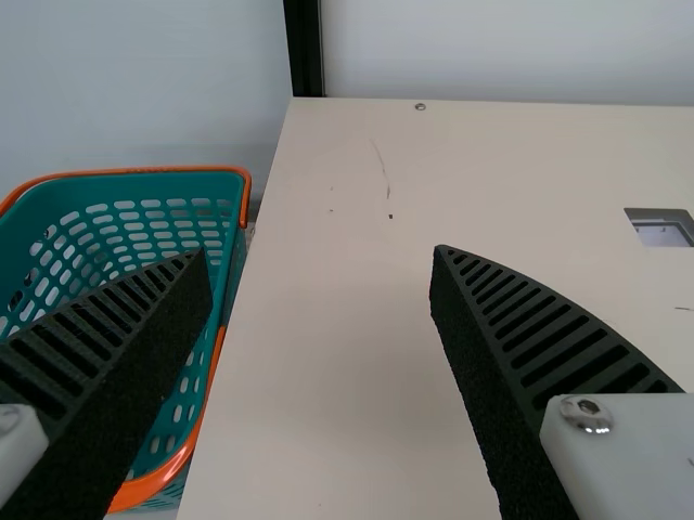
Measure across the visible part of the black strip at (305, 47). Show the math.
Actual size ~ 4.1 cm
Edges: (288, 49), (321, 47)
Apparent size = sqrt((321 - 288)**2 + (49 - 47)**2) = 33 px
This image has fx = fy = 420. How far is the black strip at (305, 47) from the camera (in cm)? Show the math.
Distance from the camera = focal length * actual size / apparent size = 420 * 4.1 / 33 = 52.2 cm
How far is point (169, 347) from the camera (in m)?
0.108
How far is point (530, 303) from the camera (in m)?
0.098
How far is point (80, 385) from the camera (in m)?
0.079
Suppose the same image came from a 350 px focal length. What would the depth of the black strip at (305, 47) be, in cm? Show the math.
Distance from the camera = focal length * actual size / apparent size = 350 * 4.1 / 33 = 43.5 cm
